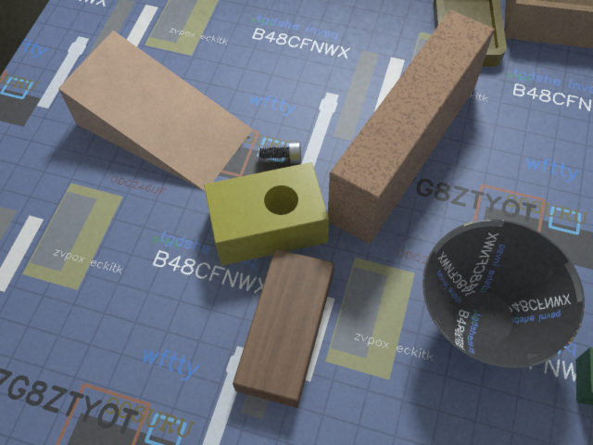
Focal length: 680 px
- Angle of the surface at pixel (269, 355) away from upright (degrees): 90
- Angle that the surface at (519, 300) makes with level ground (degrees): 57
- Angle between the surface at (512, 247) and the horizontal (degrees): 61
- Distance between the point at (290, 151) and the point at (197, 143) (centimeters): 8
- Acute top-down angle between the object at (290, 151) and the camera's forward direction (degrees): 89
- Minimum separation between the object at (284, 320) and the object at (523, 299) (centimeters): 7
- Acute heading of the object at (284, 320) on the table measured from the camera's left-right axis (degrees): 75
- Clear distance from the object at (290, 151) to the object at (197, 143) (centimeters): 2
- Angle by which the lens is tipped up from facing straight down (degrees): 28
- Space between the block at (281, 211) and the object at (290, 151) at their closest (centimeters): 2
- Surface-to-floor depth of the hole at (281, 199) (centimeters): 3
